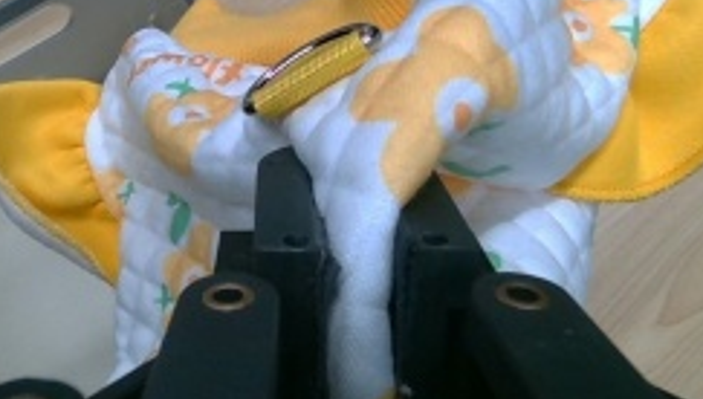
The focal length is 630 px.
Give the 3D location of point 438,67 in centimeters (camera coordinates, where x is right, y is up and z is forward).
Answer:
(1.2, 1.8, 8.8)

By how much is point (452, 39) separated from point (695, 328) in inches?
11.76

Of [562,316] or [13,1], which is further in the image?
[13,1]

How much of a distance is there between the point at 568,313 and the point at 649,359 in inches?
11.35

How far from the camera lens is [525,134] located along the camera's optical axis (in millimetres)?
105

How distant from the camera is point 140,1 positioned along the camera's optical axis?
12.77 inches

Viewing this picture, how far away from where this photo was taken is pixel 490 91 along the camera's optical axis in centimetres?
9.2

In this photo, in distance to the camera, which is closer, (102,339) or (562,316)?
(562,316)

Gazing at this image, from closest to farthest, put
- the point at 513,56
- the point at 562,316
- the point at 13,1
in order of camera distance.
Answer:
1. the point at 562,316
2. the point at 513,56
3. the point at 13,1

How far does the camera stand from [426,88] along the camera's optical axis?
0.09 metres

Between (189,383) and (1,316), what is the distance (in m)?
0.31

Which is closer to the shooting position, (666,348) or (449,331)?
(449,331)

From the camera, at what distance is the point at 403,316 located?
3.26 inches

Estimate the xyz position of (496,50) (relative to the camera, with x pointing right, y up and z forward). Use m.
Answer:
(0.021, 0.022, 0.093)

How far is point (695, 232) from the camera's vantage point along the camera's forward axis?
0.35 m

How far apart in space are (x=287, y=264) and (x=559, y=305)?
31 mm

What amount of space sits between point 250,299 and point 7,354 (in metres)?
0.30

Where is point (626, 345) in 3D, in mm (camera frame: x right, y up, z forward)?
(132, -71, 328)

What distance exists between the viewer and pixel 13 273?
0.32 m

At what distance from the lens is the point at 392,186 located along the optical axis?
8.5 centimetres

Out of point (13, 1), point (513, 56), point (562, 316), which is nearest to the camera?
point (562, 316)

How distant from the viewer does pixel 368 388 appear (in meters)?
0.08
